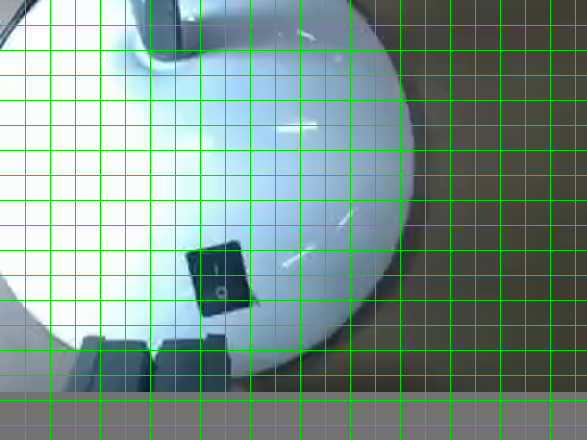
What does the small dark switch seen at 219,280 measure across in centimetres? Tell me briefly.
1.5 cm

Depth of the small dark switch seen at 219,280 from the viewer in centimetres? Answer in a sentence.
I'd say 21.1 cm.

